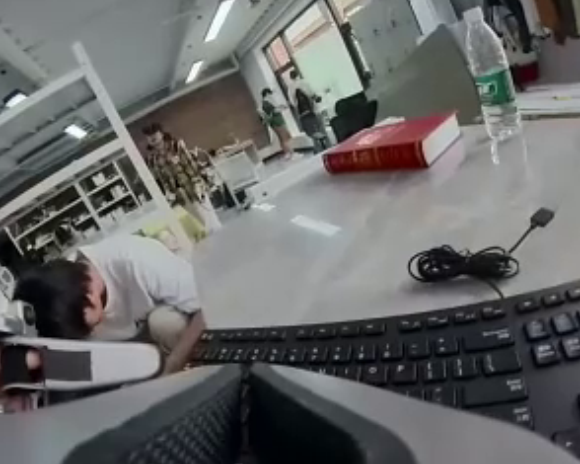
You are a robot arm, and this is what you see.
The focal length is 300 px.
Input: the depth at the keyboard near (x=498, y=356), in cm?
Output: Depth: 17.1 cm.
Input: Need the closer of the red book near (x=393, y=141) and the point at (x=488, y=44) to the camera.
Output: The point at (x=488, y=44) sits closer.
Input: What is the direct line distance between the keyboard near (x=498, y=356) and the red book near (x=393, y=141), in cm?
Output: Around 48.7 cm.
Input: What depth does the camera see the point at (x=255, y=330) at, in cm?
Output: Maybe 29.7 cm.
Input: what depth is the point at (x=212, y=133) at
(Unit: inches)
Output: Estimated at 186.7 in.
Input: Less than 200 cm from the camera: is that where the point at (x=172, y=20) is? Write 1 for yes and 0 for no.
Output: 0
